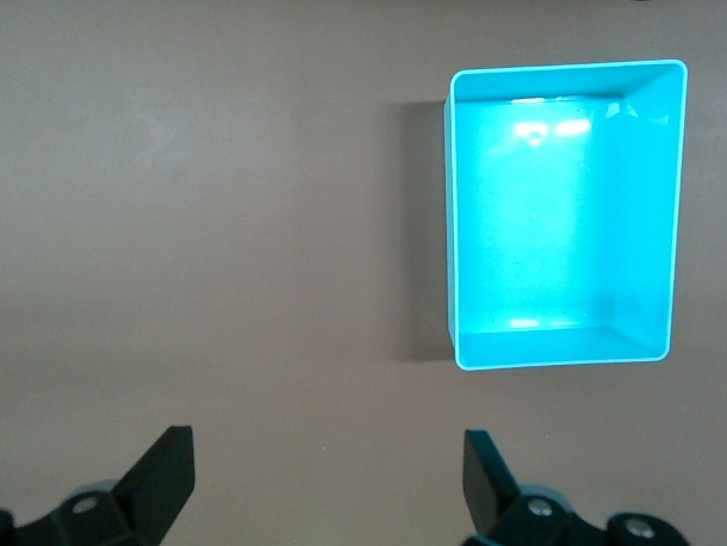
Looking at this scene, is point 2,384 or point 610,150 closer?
point 610,150

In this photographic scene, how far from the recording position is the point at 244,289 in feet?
2.001

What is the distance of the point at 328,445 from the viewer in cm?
64.8

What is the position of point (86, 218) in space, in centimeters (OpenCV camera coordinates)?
(-36.0, -7.0, 59.4)

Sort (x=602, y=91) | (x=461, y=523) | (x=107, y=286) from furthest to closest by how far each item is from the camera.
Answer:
(x=461, y=523) → (x=107, y=286) → (x=602, y=91)

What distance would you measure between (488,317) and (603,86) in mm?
311

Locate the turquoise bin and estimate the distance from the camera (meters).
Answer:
(669, 209), 0.495 meters

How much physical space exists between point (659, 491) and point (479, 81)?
2.048 feet

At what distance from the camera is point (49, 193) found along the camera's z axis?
0.589m

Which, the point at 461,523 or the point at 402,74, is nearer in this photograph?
the point at 402,74

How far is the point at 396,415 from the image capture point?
0.640 metres

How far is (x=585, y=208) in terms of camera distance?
0.590 metres

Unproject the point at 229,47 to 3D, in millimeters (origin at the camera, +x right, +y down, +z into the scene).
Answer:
(-164, -276, 558)

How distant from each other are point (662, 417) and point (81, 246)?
0.823 m

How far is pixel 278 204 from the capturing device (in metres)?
0.591

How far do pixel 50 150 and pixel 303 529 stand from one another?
622 mm

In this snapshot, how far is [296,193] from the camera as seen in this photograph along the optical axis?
58.9 centimetres

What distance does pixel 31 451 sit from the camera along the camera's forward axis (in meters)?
0.651
